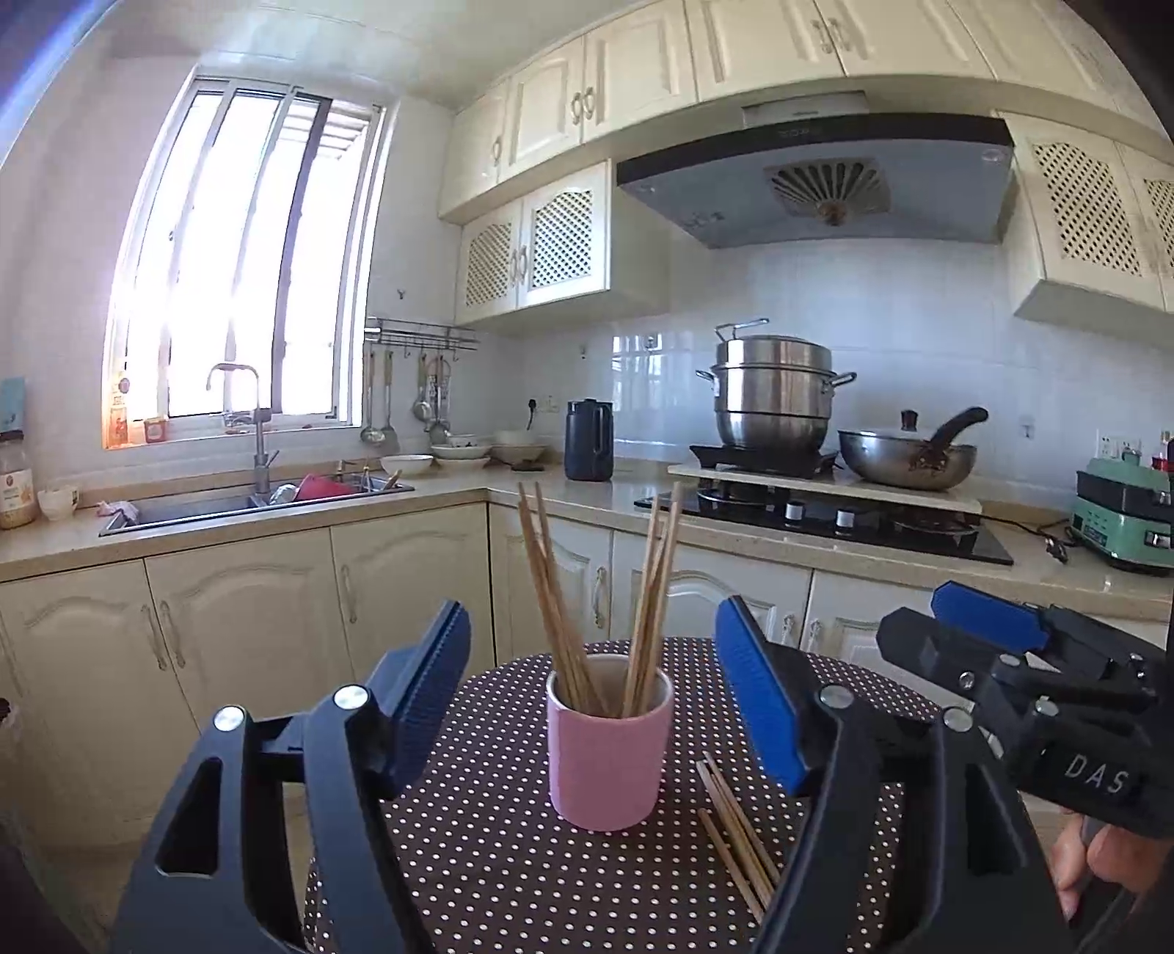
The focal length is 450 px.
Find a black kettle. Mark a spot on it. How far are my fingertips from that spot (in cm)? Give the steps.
Where the fingertips would meet: pixel (590, 609), depth: about 13.1 cm
Black kettle: pixel (588, 459), depth: about 130.3 cm
Forward = object depth - fingertip depth = 130.3 - 13.1 = 117.2 cm
Right of the fingertips: about -0.6 cm
Down from the fingertips: about -12.9 cm
Distance = sqrt(forward^2 + right^2 + down^2) = sqrt(117.2^2 + (-0.6)^2 + (-12.9)^2) = 117.9 cm
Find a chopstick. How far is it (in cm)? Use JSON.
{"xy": [723, 853], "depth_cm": 22.4}
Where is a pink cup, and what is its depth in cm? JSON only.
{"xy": [605, 763], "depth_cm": 24.5}
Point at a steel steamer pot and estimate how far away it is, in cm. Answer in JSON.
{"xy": [776, 385], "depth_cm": 88.1}
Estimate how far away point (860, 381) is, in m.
1.066
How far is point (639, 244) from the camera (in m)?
1.252
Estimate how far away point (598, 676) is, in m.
0.306
